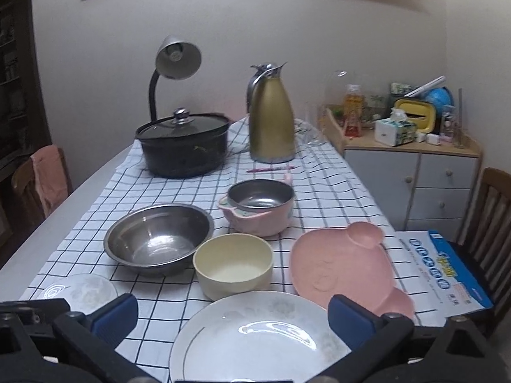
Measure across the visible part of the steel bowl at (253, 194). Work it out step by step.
True span: about 12.1 cm
Edges: (227, 197), (293, 193)
Apparent span = sqrt((293 - 227)^2 + (197 - 193)^2) = 66 px
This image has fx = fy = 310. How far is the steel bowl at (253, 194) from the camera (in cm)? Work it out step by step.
Distance from the camera = focal length * true span / apparent span = 310 * 12.1 / 66 = 56.8 cm
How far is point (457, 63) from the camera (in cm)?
87.6
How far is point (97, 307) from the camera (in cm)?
40.9
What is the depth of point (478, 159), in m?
0.859
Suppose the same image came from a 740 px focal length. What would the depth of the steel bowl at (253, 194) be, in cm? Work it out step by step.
Distance from the camera = focal length * true span / apparent span = 740 * 12.1 / 66 = 135.7 cm
